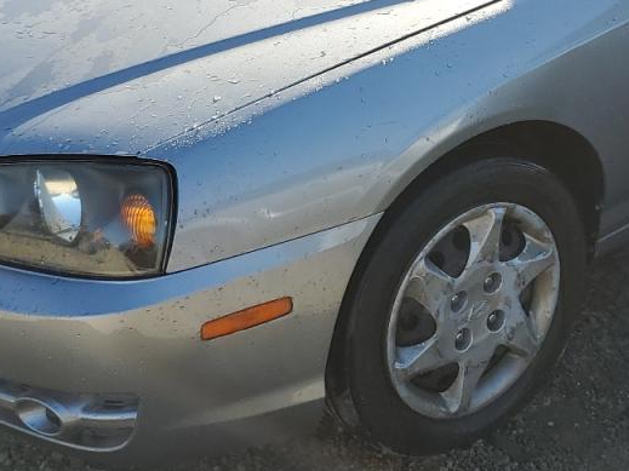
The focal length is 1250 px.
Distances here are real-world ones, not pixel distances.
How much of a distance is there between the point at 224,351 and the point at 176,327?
4.4 inches

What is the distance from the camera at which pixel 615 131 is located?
274 cm

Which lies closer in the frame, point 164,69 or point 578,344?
point 164,69

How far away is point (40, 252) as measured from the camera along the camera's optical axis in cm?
224

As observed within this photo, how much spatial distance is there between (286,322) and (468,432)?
25.5 inches

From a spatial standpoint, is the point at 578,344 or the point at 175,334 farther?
the point at 578,344

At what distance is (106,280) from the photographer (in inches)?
86.5

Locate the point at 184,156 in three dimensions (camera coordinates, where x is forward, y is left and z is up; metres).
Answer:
(2.17, 0.22, 0.14)

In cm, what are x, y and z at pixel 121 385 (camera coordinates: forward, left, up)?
(223, 33, -26)

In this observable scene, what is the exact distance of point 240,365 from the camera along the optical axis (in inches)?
90.0

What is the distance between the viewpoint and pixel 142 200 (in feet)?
7.17

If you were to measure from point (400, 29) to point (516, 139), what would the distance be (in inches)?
15.8

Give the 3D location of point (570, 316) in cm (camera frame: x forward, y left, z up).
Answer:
(289, -59, -19)

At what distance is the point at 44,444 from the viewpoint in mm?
2385

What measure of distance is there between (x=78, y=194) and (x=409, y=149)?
1.97 ft

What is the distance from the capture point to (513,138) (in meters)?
2.60

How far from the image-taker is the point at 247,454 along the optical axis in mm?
2857

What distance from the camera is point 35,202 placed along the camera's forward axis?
88.5 inches

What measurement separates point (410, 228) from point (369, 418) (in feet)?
1.37

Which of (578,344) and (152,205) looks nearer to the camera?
(152,205)

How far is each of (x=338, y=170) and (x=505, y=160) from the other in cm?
47
